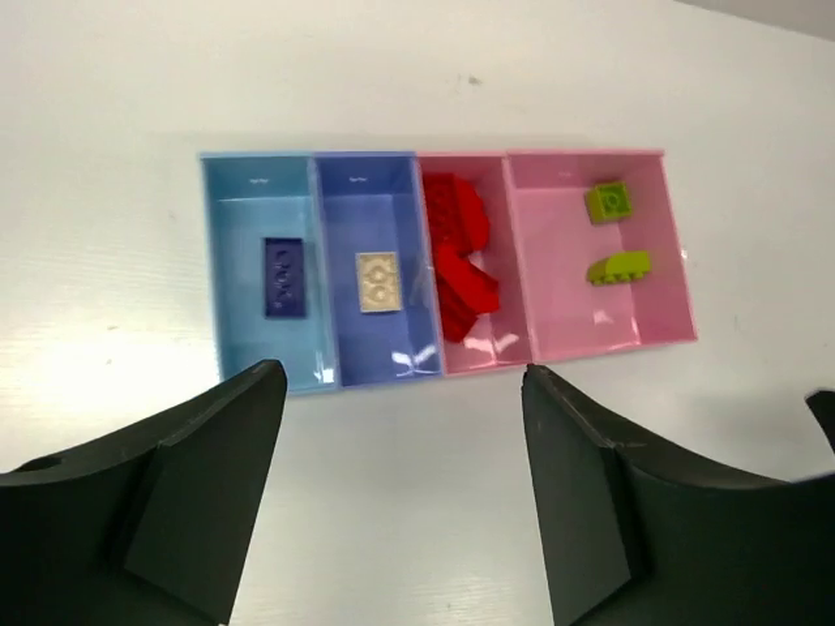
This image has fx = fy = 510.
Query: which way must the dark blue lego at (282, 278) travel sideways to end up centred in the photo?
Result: Right
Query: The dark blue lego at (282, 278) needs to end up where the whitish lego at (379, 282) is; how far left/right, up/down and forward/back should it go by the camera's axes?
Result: Right: 73 mm, then down: 2 mm, then forward: 21 mm
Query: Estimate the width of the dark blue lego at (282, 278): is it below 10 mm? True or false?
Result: False
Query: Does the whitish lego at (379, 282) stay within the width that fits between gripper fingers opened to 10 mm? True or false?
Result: False
